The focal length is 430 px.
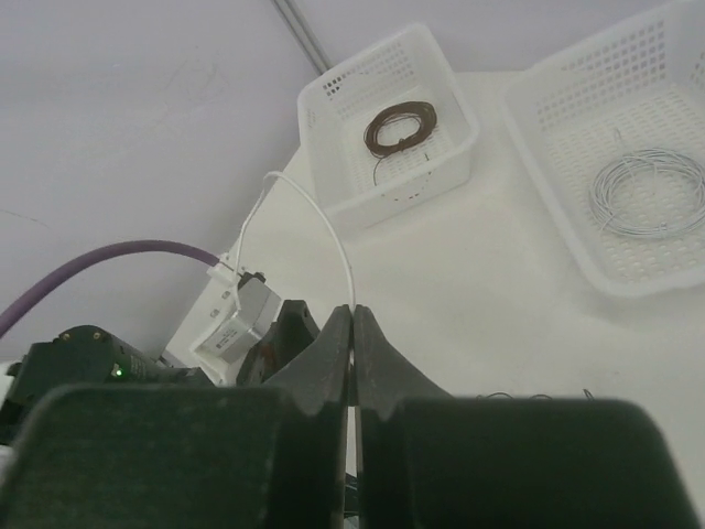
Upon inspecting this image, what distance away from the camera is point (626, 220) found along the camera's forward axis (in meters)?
0.523

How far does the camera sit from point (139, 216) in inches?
30.39

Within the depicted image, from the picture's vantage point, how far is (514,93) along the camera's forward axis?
23.04 inches

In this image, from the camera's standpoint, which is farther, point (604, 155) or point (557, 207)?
point (604, 155)

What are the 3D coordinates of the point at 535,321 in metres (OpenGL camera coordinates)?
(0.217, -0.070, -0.518)

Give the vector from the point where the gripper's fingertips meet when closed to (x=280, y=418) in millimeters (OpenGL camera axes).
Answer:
(-5, 5, 115)

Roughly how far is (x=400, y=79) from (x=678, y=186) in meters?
0.510

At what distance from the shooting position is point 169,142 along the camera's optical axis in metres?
0.779

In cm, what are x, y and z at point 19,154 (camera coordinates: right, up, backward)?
(-48.8, 15.6, -61.4)

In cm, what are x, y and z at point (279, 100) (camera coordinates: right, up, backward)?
(-16.9, 35.7, -94.2)

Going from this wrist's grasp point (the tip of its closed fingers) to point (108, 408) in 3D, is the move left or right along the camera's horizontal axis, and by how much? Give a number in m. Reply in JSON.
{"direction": "left", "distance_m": 0.018}

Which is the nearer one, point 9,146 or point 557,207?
point 557,207

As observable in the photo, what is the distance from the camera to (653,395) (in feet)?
1.409

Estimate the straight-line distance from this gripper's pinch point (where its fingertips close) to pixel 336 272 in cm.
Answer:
55.0

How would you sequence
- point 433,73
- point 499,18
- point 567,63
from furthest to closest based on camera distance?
point 433,73 → point 499,18 → point 567,63

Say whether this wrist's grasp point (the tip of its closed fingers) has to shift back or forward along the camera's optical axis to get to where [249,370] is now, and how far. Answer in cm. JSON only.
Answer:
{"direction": "forward", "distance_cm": 11.6}

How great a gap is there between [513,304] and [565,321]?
0.063m

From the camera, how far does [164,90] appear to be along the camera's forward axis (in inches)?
29.46

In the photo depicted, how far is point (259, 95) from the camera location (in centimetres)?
89.8

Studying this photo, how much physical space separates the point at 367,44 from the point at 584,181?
1.744ft

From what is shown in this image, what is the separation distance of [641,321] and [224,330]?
1.470 feet

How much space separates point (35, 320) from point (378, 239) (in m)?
0.570

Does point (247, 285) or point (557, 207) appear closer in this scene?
point (247, 285)

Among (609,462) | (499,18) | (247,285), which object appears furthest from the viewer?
(499,18)

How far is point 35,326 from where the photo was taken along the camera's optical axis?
68.6cm

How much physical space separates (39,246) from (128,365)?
55.8 centimetres

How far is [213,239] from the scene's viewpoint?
90.6 cm
